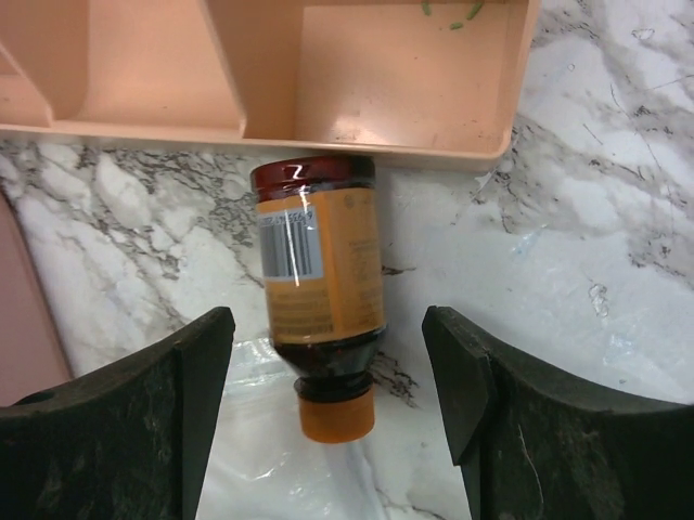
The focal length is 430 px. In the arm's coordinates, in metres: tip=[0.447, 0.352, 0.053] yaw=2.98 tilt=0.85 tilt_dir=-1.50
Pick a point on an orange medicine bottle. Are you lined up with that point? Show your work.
Orange medicine bottle: pixel (317, 203)
Spot straight below the gripper: (329, 314)
Error right in the image ≈ 0.000 m
Error up in the image ≈ 0.037 m
Image right, in the arm's axes = (cos(yaw), sin(yaw)) = (cos(2.98), sin(2.98)) = (-0.987, 0.161)
Image up, in the arm's axes = (-sin(yaw), cos(yaw)) = (-0.161, -0.987)
Move = error right × image right + error up × image up = 0.000 × (-0.987, 0.161) + 0.037 × (-0.161, -0.987) = (-0.006, -0.037) m
Target = tip + move = (0.447, 0.352) + (-0.006, -0.037) = (0.441, 0.315) m
Length of the move = √((-0.006)² + (-0.037)²) = 0.037 m
Lined up (within 0.02 m)? 0.037 ≥ 0.02, so no
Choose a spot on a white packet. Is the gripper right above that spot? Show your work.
White packet: pixel (268, 473)
Spot straight below the gripper: (329, 314)
Error right in the image ≈ -0.037 m
Error up in the image ≈ -0.080 m
Image right, in the arm's axes = (cos(yaw), sin(yaw)) = (cos(2.98), sin(2.98)) = (-0.987, 0.161)
Image up, in the arm's axes = (-sin(yaw), cos(yaw)) = (-0.161, -0.987)
Move = error right × image right + error up × image up = -0.037 × (-0.987, 0.161) + (-0.080) × (-0.161, -0.987) = (0.049, 0.073) m
Target = tip + move = (0.447, 0.352) + (0.049, 0.073) = (0.496, 0.425) m
Length of the move = √(0.049² + 0.073²) = 0.088 m
Lined up (within 0.02 m)? 0.088 ≥ 0.02, so no
